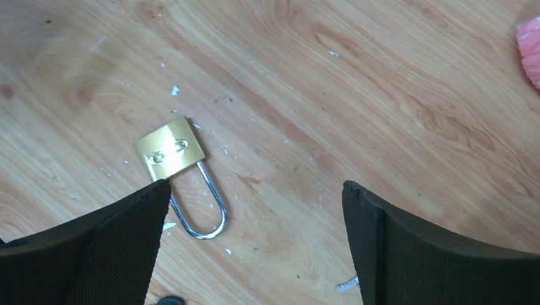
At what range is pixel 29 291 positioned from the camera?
0.061 metres

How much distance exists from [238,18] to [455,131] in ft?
0.784

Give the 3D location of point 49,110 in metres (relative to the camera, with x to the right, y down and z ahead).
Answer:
(-0.222, -0.042, 0.304)

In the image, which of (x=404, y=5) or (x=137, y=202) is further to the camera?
(x=404, y=5)

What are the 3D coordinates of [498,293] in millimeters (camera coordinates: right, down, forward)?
(39, 24, 53)

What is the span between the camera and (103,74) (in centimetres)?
30.4

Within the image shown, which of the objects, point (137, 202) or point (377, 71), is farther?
point (377, 71)

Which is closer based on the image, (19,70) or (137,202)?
(137,202)

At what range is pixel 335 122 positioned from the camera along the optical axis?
0.298 meters

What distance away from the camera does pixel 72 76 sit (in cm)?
30.4

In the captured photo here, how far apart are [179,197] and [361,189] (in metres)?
0.216

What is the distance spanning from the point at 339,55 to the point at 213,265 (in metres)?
0.238

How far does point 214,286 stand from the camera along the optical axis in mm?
298

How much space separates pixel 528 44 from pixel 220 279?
1.180 ft

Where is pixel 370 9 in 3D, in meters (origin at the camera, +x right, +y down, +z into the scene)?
(0.099, -0.141, 0.299)

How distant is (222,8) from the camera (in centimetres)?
30.2

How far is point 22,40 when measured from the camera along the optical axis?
1.004 feet

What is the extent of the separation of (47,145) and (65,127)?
25mm

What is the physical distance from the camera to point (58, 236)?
0.079 meters

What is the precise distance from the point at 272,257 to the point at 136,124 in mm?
187

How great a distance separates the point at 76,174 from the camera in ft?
0.994
